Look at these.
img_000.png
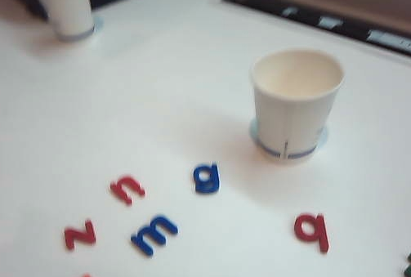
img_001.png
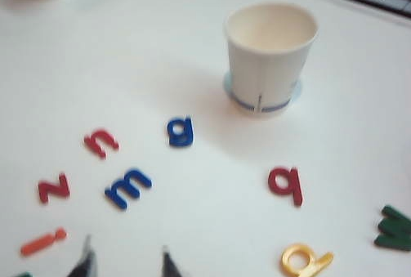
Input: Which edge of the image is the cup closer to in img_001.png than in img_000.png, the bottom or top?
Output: top
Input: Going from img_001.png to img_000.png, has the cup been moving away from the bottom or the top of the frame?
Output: the top
